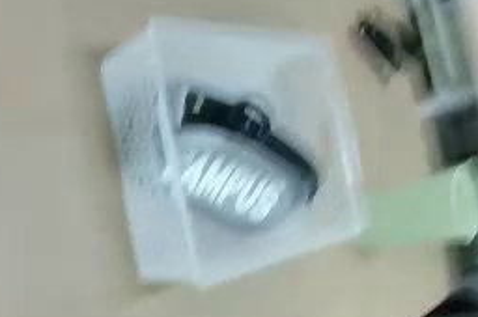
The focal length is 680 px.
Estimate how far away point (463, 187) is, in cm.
76.9
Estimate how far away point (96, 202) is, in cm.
55.7
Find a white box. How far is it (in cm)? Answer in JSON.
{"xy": [277, 71], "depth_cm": 73.6}
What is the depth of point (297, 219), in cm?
65.4
